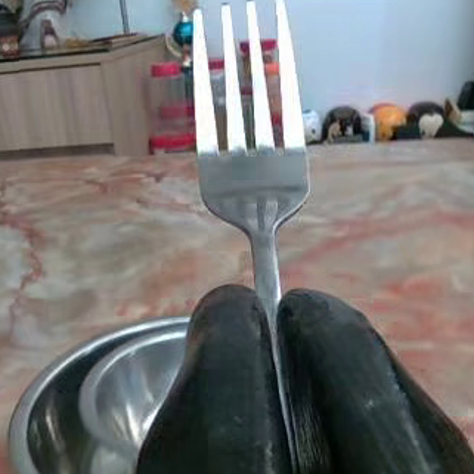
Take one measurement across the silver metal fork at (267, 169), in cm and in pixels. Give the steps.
Physical span ≈ 2.3 cm
Endpoints: (200, 177), (307, 165)
Span in the image = √((307 − 200)² + (177 − 165)²) = 108 px
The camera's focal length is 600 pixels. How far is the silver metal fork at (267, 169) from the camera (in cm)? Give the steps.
Depth = focal length × physical span / span in the image = 600 × 2.3 / 108 = 12.8 cm
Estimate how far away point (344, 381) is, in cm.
6.7
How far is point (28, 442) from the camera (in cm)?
22.0
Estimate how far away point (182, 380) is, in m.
0.070
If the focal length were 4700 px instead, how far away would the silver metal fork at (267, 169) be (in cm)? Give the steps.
Depth = focal length × physical span / span in the image = 4700 × 2.3 / 108 = 100.1 cm
